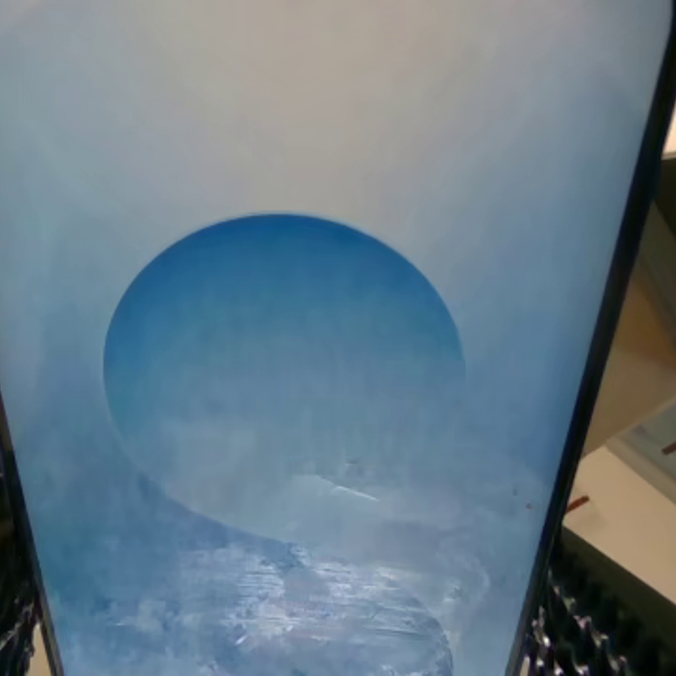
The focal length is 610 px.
The straight-line distance between the gripper tips and the phone is 6 cm.
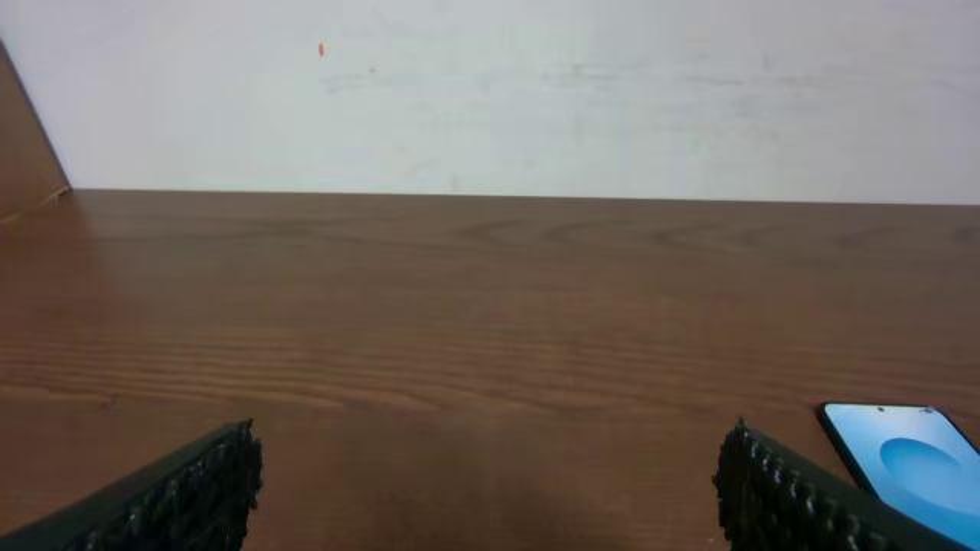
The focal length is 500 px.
The straight-line distance between the gripper tips and the phone is 32 cm.
